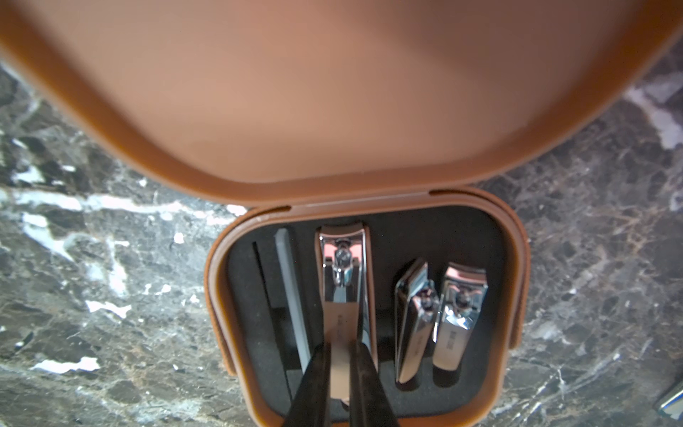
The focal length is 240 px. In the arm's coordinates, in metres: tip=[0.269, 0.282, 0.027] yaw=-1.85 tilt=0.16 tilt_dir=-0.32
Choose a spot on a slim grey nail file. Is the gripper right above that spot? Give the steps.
Slim grey nail file: pixel (291, 296)
Where the gripper would land: (339, 355)
Gap right in the picture ≈ -0.018 m
Gap up in the picture ≈ 0.026 m
Picture right, in the arm's axes = (cos(yaw), sin(yaw)) = (cos(-1.85), sin(-1.85)) = (-0.276, -0.961)
Picture up, in the arm's axes = (-sin(yaw), cos(yaw)) = (0.961, -0.276)
Move = gap right × picture right + gap up × picture up = -0.018 × (-0.276, -0.961) + 0.026 × (0.961, -0.276) = (0.030, 0.010) m
Target = tip + move = (0.269, 0.282) + (0.030, 0.010) = (0.299, 0.292) m
Distance to move = √(0.030² + 0.010²) = 0.032 m
Lined up (within 0.02 m)? 0.032 ≥ 0.02, so no
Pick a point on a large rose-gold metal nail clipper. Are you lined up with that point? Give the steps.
Large rose-gold metal nail clipper: pixel (345, 296)
Where the gripper would land: (339, 355)
Gap right in the picture ≈ 0.001 m
Gap up in the picture ≈ 0.028 m
Picture right, in the arm's axes = (cos(yaw), sin(yaw)) = (cos(-1.85), sin(-1.85)) = (-0.276, -0.961)
Picture up, in the arm's axes = (-sin(yaw), cos(yaw)) = (0.961, -0.276)
Move = gap right × picture right + gap up × picture up = 0.001 × (-0.276, -0.961) + 0.028 × (0.961, -0.276) = (0.027, -0.009) m
Target = tip + move = (0.269, 0.282) + (0.027, -0.009) = (0.296, 0.273) m
Distance to move = √(0.027² + (-0.009)²) = 0.028 m
Lined up (within 0.02 m)? 0.028 ≥ 0.02, so no
